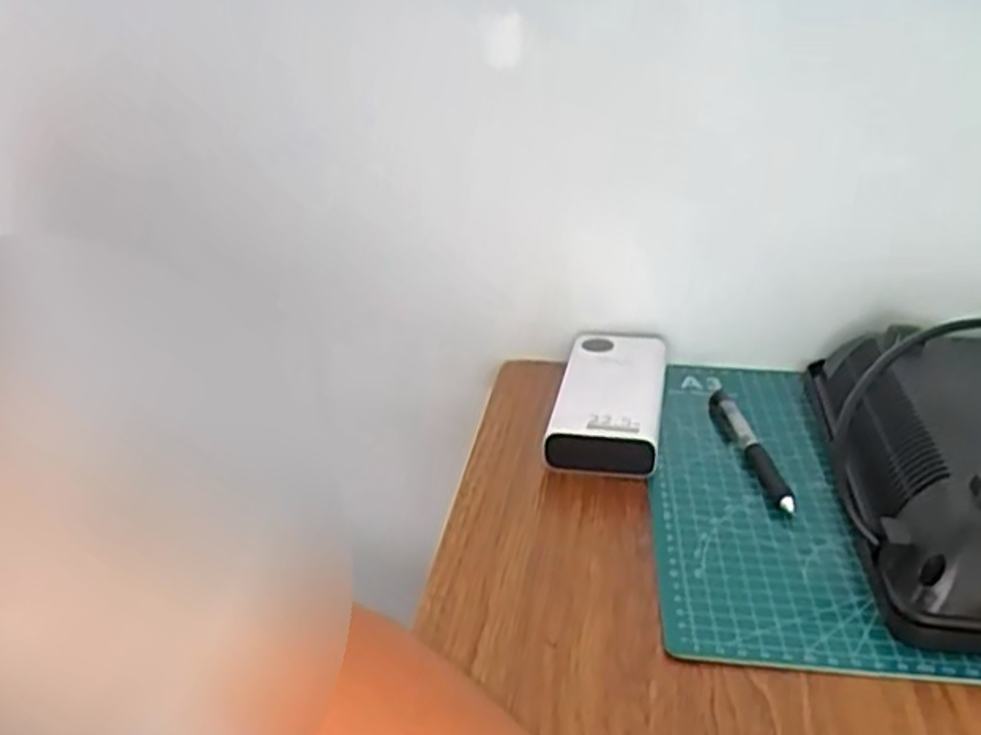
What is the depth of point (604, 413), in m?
0.588
